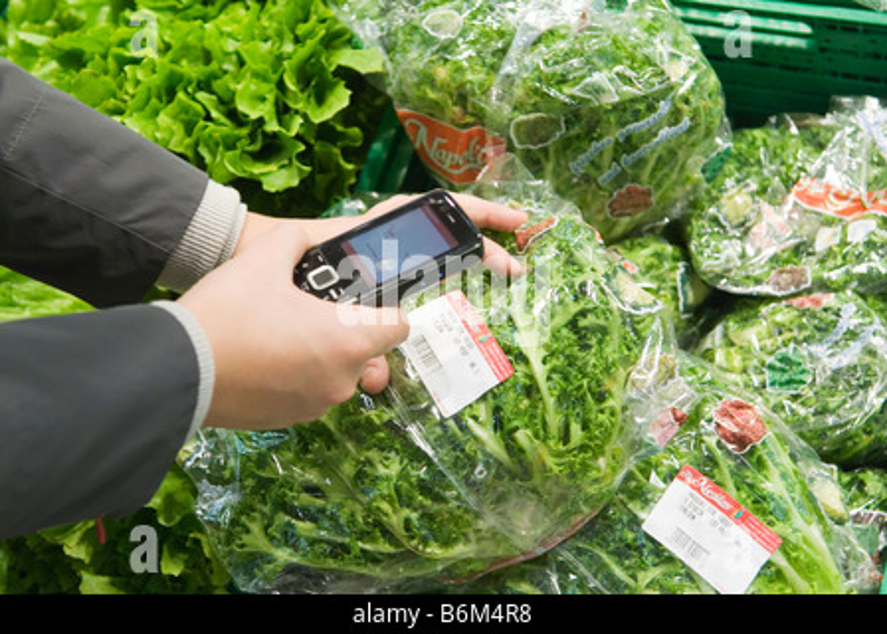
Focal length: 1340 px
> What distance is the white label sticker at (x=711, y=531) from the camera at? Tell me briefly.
73.7cm or so.
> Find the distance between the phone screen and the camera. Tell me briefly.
Roughly 69.7cm from the viewpoint.
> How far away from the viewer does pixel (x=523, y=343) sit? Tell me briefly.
Roughly 70.8cm from the viewpoint.
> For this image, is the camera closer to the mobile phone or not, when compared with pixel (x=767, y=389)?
yep
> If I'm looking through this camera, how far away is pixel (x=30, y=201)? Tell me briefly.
I'd estimate 71.1cm.
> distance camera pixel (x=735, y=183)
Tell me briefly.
Approximately 89.4cm.
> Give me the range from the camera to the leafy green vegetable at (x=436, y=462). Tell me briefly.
Looks like 71.1cm.
